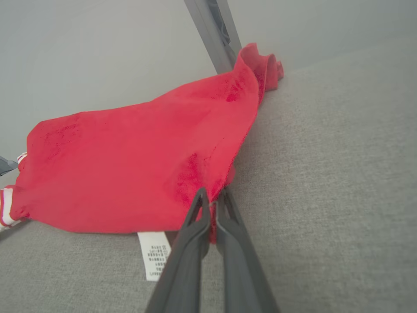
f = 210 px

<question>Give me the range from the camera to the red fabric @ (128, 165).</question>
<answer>7.9 in</answer>
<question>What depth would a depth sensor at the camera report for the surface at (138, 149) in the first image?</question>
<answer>8.1 in</answer>
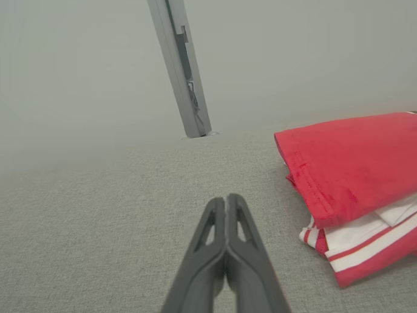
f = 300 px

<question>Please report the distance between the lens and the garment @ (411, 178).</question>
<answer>8.4 in</answer>
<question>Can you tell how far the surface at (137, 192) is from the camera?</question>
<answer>14.4 in</answer>
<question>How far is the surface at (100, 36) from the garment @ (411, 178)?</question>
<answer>27.0 in</answer>
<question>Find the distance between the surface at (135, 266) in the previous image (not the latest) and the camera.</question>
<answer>5.7 in</answer>
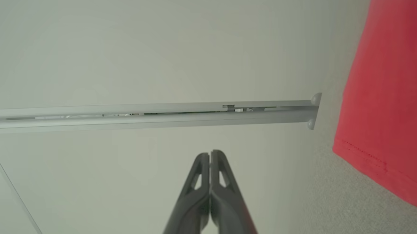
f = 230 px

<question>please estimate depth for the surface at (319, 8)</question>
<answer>22.3 in</answer>
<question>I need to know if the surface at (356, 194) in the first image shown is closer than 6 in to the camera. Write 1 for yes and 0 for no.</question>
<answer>1</answer>
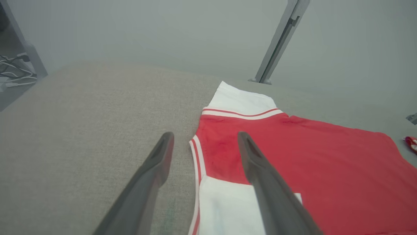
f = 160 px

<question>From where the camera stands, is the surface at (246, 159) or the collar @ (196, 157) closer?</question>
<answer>the surface at (246, 159)</answer>
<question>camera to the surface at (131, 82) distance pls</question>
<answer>12.7 in</answer>
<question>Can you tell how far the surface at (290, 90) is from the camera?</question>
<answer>17.1 in</answer>
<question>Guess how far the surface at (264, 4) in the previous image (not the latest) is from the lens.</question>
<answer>22.1 in</answer>
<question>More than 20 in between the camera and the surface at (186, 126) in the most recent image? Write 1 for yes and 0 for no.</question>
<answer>0</answer>
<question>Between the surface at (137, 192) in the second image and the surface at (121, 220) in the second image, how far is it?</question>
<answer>1.9 in</answer>
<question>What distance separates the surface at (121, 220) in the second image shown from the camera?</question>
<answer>12.8 in</answer>
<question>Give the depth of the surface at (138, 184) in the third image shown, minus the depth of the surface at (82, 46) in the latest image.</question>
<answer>7.5 in</answer>
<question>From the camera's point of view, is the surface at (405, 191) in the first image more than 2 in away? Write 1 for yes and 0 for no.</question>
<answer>1</answer>
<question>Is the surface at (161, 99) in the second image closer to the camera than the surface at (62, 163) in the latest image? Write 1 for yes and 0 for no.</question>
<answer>0</answer>
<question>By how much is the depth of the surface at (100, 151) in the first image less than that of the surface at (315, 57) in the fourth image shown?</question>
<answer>17.0 in</answer>
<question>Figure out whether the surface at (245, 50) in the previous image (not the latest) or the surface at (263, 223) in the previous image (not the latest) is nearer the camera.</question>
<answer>the surface at (245, 50) in the previous image (not the latest)</answer>
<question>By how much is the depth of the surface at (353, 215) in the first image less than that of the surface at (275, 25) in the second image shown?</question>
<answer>22.1 in</answer>
